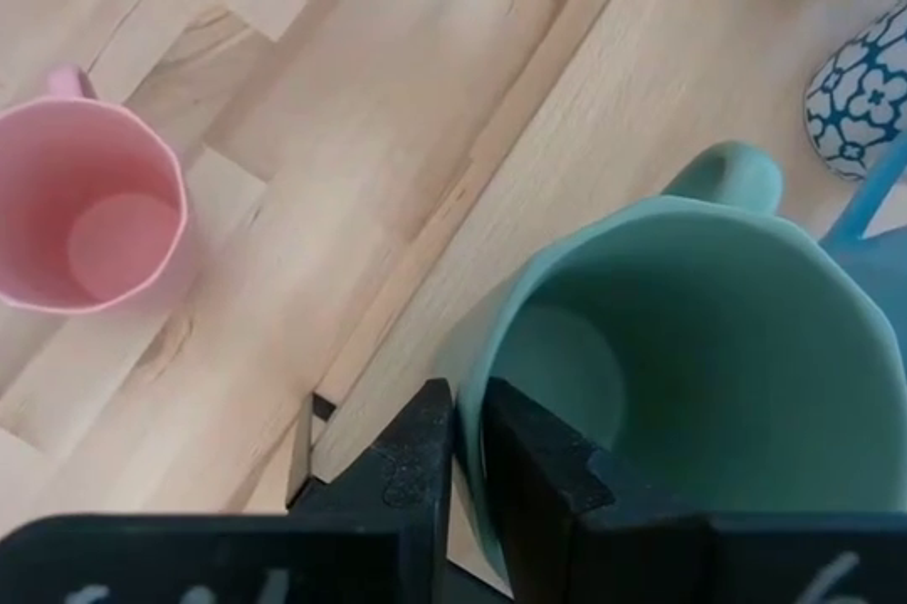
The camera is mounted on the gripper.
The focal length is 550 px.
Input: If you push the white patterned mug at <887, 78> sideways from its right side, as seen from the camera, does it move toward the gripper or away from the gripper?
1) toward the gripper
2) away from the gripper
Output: 1
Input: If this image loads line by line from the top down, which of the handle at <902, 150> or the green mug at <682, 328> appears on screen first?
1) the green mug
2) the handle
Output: 2
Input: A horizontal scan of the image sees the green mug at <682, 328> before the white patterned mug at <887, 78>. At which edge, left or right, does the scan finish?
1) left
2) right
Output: 2
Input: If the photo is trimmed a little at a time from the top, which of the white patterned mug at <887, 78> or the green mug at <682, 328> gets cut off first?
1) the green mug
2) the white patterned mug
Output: 2
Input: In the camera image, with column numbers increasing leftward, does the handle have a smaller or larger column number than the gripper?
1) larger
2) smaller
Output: 2
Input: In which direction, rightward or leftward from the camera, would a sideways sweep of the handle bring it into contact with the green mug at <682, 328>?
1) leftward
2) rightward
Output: 1
